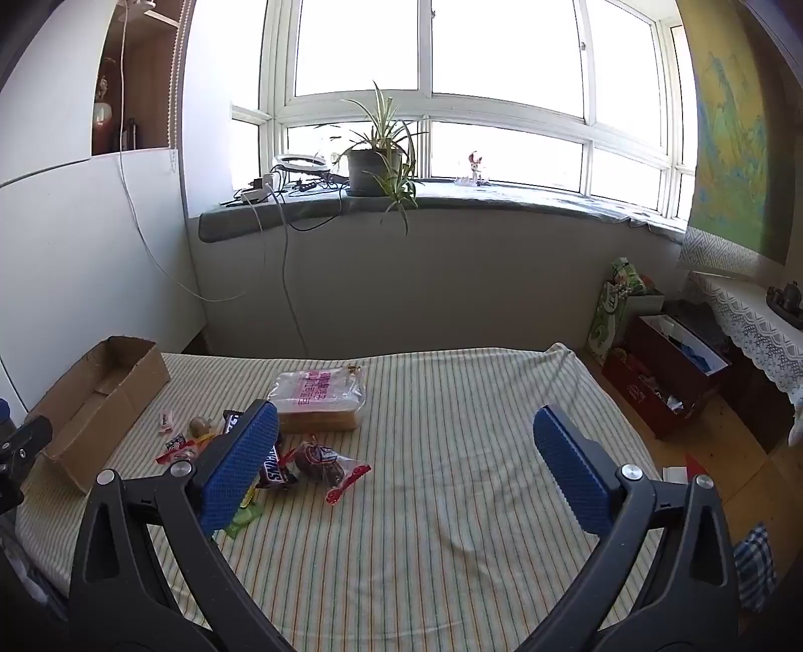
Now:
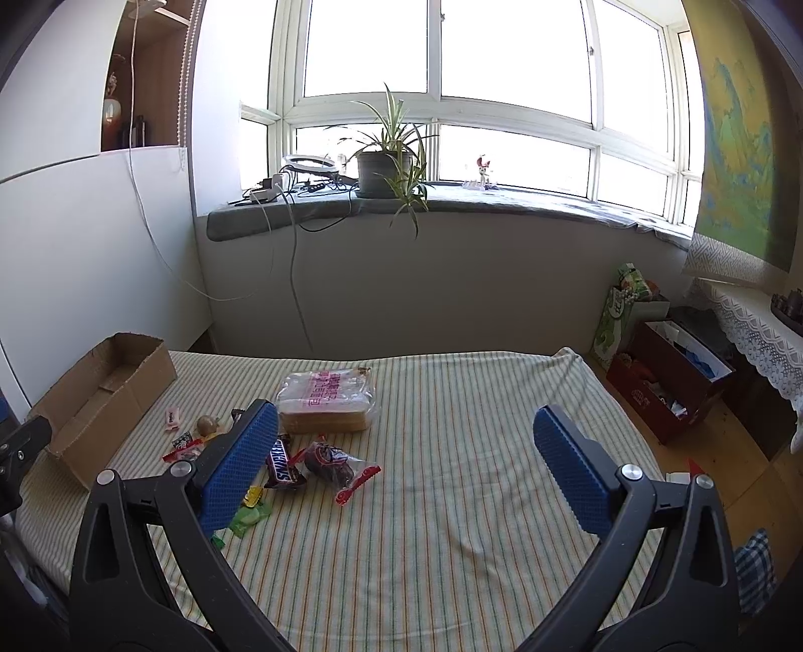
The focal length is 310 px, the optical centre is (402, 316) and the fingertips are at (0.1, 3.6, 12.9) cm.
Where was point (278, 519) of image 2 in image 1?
[269, 519]
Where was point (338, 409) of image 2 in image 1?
[328, 408]
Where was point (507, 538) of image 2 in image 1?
[499, 537]
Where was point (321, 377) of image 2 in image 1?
[312, 377]
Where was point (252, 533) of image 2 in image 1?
[244, 533]
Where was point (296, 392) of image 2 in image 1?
[286, 392]
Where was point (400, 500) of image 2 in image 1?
[390, 499]
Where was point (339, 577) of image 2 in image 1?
[330, 576]
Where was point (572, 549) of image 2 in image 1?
[565, 547]
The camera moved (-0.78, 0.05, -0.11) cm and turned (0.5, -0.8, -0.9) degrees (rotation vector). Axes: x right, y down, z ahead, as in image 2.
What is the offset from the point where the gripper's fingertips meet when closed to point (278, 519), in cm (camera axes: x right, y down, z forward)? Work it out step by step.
Match in image 1: (269, 519)
Lens distortion: too large to triangulate
Estimated depth: about 21.6 cm
Right of the camera: about -11.1 cm
Down from the camera: about 18.2 cm
From the fingertips = (right, down, depth) - fingertips = (-11.1, 18.2, 21.6) - (0.1, 3.6, 12.9) = (-11.2, 14.6, 8.7) cm
Between the fingers? no
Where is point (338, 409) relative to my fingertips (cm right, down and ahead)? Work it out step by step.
Match in image 1: (328, 408)
Lens distortion: small
Corrected for the turn = (328, 408) rotated by (-0.5, 0.8, 0.9) degrees = (331, 410)
Shift in x = 331 - 338 = -7 px, too small to triangulate
Estimated depth: about 30.8 cm
Right of the camera: about -6.7 cm
Down from the camera: about 9.7 cm
From the fingertips = (right, down, depth) - fingertips = (-6.7, 9.7, 30.8) - (0.1, 3.6, 12.9) = (-6.8, 6.1, 17.9) cm
Between the fingers? no
